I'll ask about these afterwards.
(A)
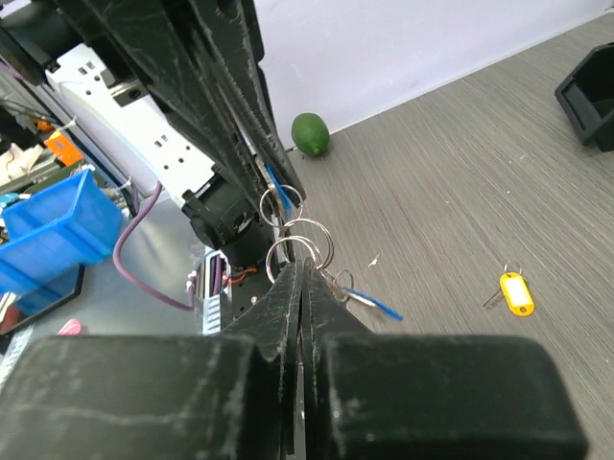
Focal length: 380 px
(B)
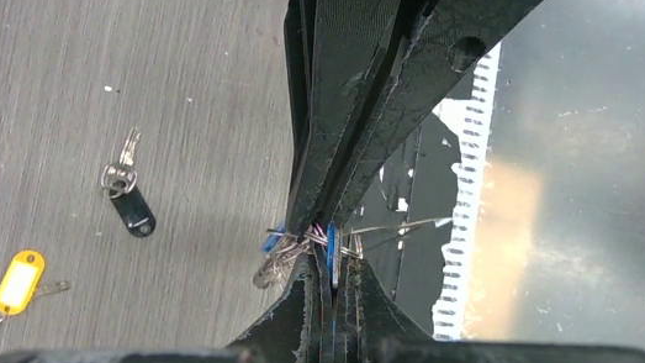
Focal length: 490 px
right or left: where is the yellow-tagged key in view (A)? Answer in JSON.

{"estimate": "right"}

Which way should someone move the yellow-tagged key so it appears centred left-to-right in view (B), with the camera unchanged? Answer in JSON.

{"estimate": "right"}

